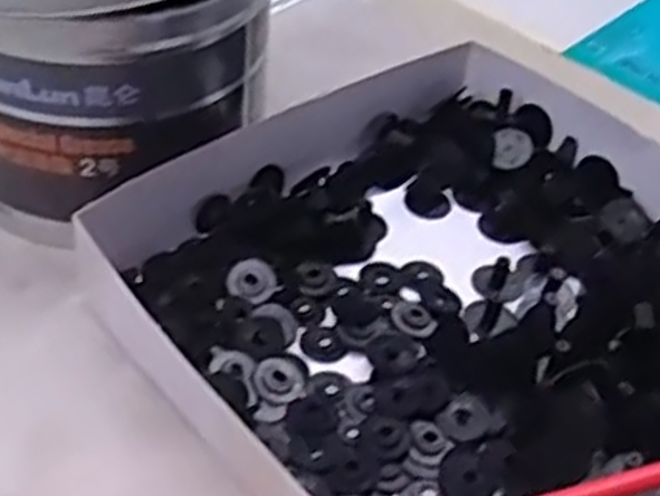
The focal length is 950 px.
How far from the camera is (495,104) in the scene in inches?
16.44

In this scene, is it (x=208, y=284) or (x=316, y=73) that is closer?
(x=208, y=284)

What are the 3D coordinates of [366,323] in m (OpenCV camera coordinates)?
(0.013, 0.027, 0.344)

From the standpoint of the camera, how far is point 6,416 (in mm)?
305

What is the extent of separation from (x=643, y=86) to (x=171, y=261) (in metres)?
0.27

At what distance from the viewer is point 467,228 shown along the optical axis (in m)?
0.39

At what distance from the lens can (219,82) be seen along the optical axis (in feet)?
1.20

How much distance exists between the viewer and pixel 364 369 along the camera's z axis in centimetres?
33.0

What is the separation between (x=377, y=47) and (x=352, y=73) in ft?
0.12

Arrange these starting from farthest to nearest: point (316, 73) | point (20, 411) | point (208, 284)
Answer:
point (316, 73), point (208, 284), point (20, 411)

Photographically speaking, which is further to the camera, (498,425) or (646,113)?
(646,113)

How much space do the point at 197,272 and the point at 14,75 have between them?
0.09 metres

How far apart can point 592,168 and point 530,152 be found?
0.03m

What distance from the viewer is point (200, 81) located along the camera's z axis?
1.180 feet

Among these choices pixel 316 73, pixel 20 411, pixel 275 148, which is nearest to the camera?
pixel 20 411

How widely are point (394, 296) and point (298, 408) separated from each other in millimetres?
64

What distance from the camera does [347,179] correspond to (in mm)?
392

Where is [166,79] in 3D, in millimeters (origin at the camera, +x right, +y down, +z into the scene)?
(-60, -62, 348)

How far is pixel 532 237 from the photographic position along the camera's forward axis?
0.38 metres

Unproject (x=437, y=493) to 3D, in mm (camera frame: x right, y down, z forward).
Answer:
(33, 76, 298)

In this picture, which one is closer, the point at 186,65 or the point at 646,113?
the point at 186,65

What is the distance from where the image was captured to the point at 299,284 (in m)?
0.35

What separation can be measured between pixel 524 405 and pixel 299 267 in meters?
0.10
